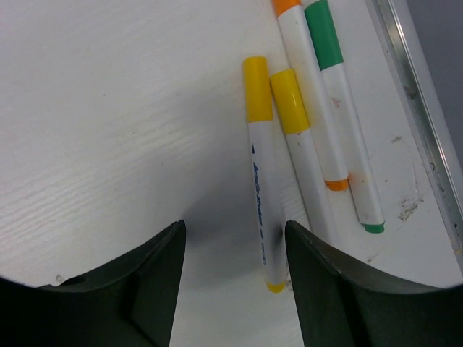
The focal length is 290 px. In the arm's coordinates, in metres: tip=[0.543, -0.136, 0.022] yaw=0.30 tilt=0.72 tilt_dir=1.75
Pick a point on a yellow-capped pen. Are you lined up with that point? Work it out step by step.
Yellow-capped pen: at (293, 117)
Spot straight below the gripper: (233, 209)
Gap right in the image ≈ 0.029 m
Gap up in the image ≈ 0.049 m
Image right, in the arm's axes = (cos(yaw), sin(yaw)) = (cos(0.30), sin(0.30)) = (0.955, 0.296)
Image up, in the arm's axes = (-sin(yaw), cos(yaw)) = (-0.296, 0.955)
Move = gap right · image right + gap up · image up = 0.029 · (0.955, 0.296) + 0.049 · (-0.296, 0.955) = (0.013, 0.055) m
New position = tip + move = (0.543, -0.136) + (0.013, 0.055) = (0.556, -0.081) m
Distance to move = √(0.013² + 0.055²) = 0.057 m
Lined up (within 0.02 m)? 0.057 ≥ 0.02, so no
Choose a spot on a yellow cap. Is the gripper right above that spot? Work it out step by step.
Yellow cap: at (255, 65)
Spot straight below the gripper: (233, 209)
Gap right in the image ≈ 0.010 m
Gap up in the image ≈ 0.073 m
Image right, in the arm's axes = (cos(yaw), sin(yaw)) = (cos(0.30), sin(0.30)) = (0.955, 0.296)
Image up, in the arm's axes = (-sin(yaw), cos(yaw)) = (-0.296, 0.955)
Move = gap right · image right + gap up · image up = 0.010 · (0.955, 0.296) + 0.073 · (-0.296, 0.955) = (-0.012, 0.073) m
New position = tip + move = (0.543, -0.136) + (-0.012, 0.073) = (0.531, -0.063) m
Distance to move = √((-0.012)² + 0.073²) = 0.074 m
Lined up (within 0.02 m)? 0.074 ≥ 0.02, so no
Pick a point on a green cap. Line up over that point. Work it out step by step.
Green cap: at (319, 17)
Spot straight below the gripper: (233, 209)
Gap right in the image ≈ 0.040 m
Gap up in the image ≈ 0.095 m
Image right, in the arm's axes = (cos(yaw), sin(yaw)) = (cos(0.30), sin(0.30)) = (0.955, 0.296)
Image up, in the arm's axes = (-sin(yaw), cos(yaw)) = (-0.296, 0.955)
Move = gap right · image right + gap up · image up = 0.040 · (0.955, 0.296) + 0.095 · (-0.296, 0.955) = (0.010, 0.103) m
New position = tip + move = (0.543, -0.136) + (0.010, 0.103) = (0.553, -0.033) m
Distance to move = √(0.010² + 0.103²) = 0.103 m
Lined up already (within 0.02 m)? 0.103 ≥ 0.02, so no
